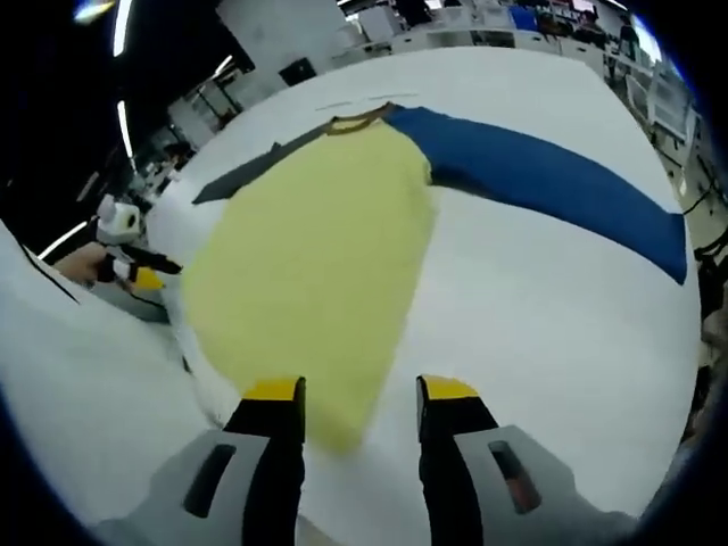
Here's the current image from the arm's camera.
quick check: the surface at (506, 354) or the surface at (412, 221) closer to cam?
the surface at (506, 354)
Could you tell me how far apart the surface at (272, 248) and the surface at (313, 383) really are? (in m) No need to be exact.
0.16 metres
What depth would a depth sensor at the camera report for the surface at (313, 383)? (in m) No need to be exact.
0.16 metres
